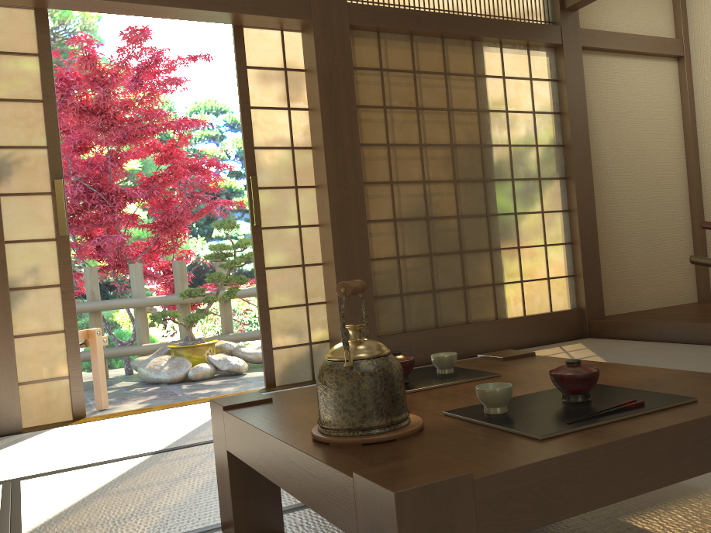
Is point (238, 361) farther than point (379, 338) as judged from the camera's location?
Yes

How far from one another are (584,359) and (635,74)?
2.75 m

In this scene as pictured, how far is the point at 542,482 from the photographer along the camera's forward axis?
3.39ft

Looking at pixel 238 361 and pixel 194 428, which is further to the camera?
pixel 238 361

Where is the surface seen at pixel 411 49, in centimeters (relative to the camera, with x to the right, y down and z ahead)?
(38, -148, 469)

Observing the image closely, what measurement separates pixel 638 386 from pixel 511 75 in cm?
395

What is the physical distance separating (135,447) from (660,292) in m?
4.42

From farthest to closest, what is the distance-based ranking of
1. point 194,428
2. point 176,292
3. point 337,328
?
1. point 176,292
2. point 337,328
3. point 194,428

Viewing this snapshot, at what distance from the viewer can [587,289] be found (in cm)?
517

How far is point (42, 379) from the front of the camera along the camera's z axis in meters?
3.69

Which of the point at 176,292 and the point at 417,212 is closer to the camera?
the point at 417,212

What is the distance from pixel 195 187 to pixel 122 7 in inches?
124

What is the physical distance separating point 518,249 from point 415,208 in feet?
2.98

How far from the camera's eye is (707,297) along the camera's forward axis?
18.9 ft

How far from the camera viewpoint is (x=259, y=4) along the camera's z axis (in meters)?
4.13

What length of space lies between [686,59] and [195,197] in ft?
15.4

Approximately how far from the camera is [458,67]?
4.85m

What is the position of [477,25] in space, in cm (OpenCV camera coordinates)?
(85, -169, 483)

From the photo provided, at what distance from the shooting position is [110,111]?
622 cm

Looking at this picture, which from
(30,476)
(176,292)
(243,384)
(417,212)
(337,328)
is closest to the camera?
(30,476)

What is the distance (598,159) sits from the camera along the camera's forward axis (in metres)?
5.38

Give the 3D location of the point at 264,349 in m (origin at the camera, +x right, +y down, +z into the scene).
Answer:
(-0.56, 0.51, 4.23)

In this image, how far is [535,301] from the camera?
5.06m
